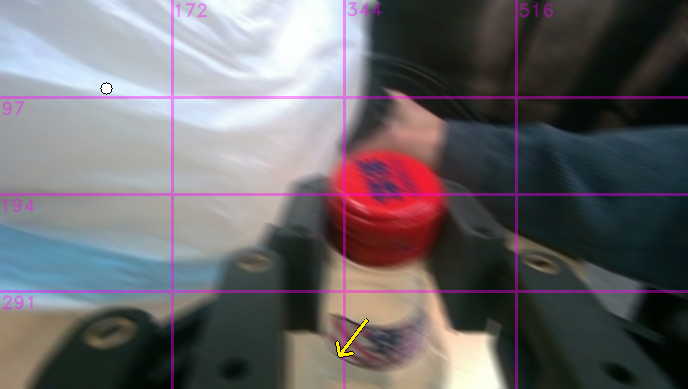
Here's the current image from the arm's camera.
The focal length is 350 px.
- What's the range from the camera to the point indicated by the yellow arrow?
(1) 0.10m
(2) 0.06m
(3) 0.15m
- 1
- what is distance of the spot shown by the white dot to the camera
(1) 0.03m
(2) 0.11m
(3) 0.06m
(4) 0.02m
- 2
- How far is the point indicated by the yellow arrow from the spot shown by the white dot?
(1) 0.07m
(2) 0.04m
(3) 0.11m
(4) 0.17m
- 3
